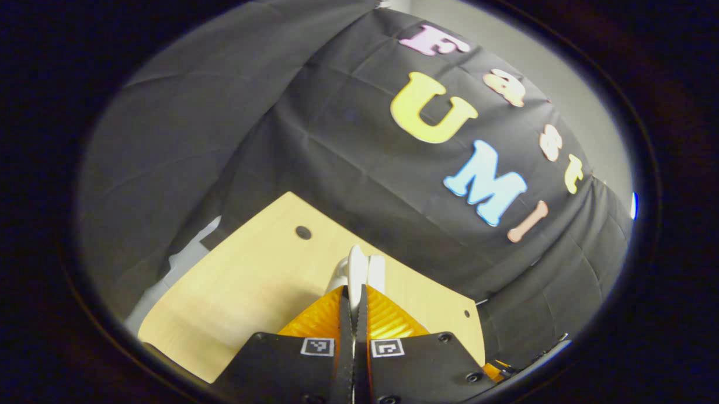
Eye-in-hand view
Q: depth from camera for the spot at pixel (359, 278)
In inches, please.
A: Roughly 5.2 inches
Q: How far is the spot at pixel (359, 278) away from the spot at pixel (466, 324)? In inches, please.
A: Roughly 37.2 inches
Q: Is the spot at pixel (299, 236) nearer the camera than the spot at pixel (479, 158) is?
A: Yes
Q: If I'm looking through this camera, how far away is the spot at pixel (503, 172)? In inches, please.
A: Roughly 29.2 inches
Q: Find the depth of the spot at pixel (250, 268). In inches, please.
A: Roughly 15.3 inches
Q: distance camera the spot at pixel (466, 324)
In inches, please.
A: Roughly 24.0 inches
Q: How far does the spot at pixel (308, 183) lie from the point of view of this shot? In inches, please.
A: Roughly 37.9 inches
Q: Estimate the true distance between the spot at pixel (308, 183) and the spot at pixel (479, 158). In inches, please.
A: Roughly 35.1 inches
